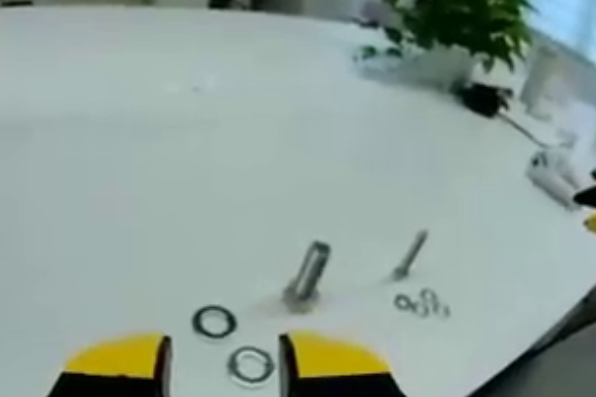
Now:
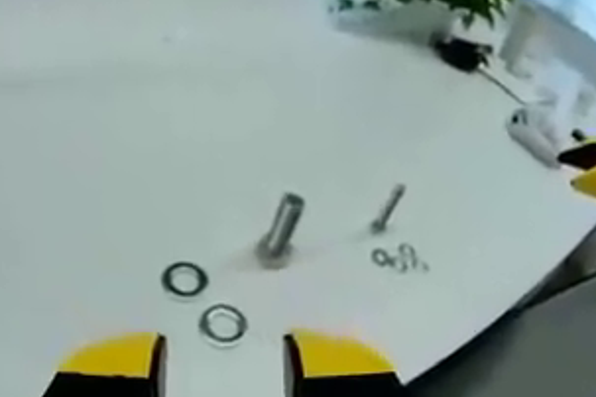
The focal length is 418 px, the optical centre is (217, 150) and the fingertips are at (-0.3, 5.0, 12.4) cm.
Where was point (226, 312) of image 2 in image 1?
[254, 354]
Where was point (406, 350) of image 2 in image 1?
[426, 391]
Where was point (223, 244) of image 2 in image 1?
[251, 289]
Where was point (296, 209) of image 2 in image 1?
[322, 256]
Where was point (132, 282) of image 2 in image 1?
[160, 318]
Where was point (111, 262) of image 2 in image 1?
[141, 302]
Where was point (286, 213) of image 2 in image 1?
[313, 259]
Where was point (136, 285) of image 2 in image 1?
[164, 321]
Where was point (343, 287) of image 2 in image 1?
[366, 331]
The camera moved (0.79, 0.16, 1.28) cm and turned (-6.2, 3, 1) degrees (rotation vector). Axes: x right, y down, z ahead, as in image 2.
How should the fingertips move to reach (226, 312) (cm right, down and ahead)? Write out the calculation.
In image 1: (254, 354)
Lens distortion: too large to triangulate
Depth ≈ 30.0 cm
Right of the camera ≈ 0.7 cm
Down from the camera ≈ 12.3 cm
From the fingertips = (right, down, depth) - fingertips = (0.7, 12.3, 30.0) - (-0.3, 5.0, 12.4) = (1.0, 7.3, 17.6) cm
Between the fingers? no
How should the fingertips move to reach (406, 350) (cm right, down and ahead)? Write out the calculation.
In image 1: (426, 391)
Lens distortion: too large to triangulate
Depth ≈ 28.8 cm
Right of the camera ≈ 15.4 cm
Down from the camera ≈ 16.4 cm
From the fingertips = (right, down, depth) - fingertips = (15.4, 16.4, 28.8) - (-0.3, 5.0, 12.4) = (15.7, 11.4, 16.4) cm
Between the fingers? no
